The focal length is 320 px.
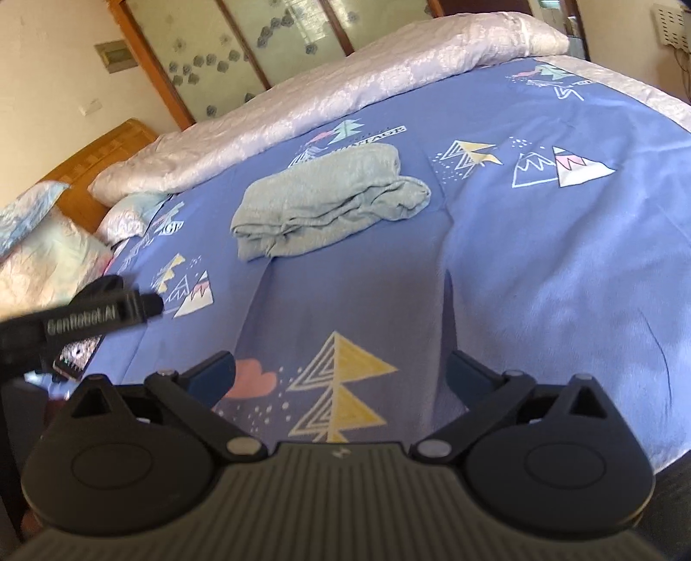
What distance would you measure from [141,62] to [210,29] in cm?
61.9

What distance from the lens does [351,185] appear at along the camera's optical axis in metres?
0.40

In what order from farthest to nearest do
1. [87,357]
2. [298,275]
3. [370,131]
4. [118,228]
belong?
1. [118,228]
2. [370,131]
3. [87,357]
4. [298,275]

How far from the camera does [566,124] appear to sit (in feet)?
1.23

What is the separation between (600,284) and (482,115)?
1.495 ft

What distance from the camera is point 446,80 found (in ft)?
2.48

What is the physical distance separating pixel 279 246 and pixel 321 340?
187 millimetres

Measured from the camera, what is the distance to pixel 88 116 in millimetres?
1291

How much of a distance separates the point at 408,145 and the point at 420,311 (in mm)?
382

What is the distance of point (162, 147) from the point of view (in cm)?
152.5

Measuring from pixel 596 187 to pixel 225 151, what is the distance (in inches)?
39.67

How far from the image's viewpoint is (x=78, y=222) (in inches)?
42.00

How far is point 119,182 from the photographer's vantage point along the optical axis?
1111mm

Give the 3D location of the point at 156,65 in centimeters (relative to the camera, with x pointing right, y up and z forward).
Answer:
(-139.1, 165.3, 182.1)

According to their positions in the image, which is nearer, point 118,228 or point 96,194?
point 118,228

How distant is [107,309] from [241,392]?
178mm

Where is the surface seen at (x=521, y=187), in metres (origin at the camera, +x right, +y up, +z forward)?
(0.218, 0.107, 0.324)

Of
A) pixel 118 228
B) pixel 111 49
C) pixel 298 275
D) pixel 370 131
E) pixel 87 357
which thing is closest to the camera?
pixel 298 275

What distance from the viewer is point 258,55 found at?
6.180 feet

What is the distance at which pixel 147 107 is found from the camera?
1832 millimetres

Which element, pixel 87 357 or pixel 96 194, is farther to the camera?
pixel 96 194

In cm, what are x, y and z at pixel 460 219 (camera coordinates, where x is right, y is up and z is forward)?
(12.5, 5.9, 30.3)

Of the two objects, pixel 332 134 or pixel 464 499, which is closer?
pixel 464 499
